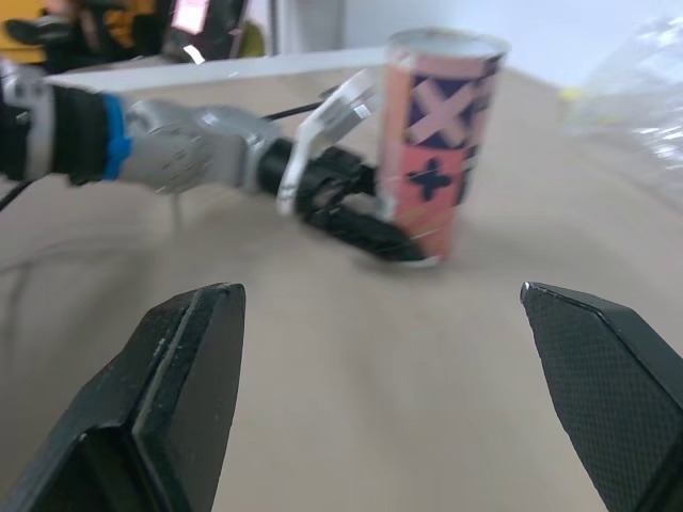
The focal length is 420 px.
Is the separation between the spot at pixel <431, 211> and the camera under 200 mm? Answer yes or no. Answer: no
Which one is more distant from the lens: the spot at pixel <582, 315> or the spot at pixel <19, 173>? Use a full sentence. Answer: Between the spot at pixel <582, 315> and the spot at pixel <19, 173>, the greater distance from the camera belongs to the spot at pixel <19, 173>.
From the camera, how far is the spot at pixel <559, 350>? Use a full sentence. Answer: The spot at pixel <559, 350> appears at a camera distance of 86 mm.
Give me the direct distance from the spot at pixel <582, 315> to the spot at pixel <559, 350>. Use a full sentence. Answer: The straight-line distance between the spot at pixel <582, 315> and the spot at pixel <559, 350> is 12 mm.
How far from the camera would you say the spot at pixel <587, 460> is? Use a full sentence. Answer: The z-distance from the camera to the spot at pixel <587, 460> is 76 mm.
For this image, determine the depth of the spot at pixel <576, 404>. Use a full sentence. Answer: The spot at pixel <576, 404> sits 80 mm from the camera.
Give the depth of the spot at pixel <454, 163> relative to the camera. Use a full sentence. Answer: The spot at pixel <454, 163> lies at roughly 259 mm from the camera.
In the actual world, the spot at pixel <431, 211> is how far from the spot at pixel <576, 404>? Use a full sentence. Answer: The 3D distance between the spot at pixel <431, 211> and the spot at pixel <576, 404> comes to 209 mm.
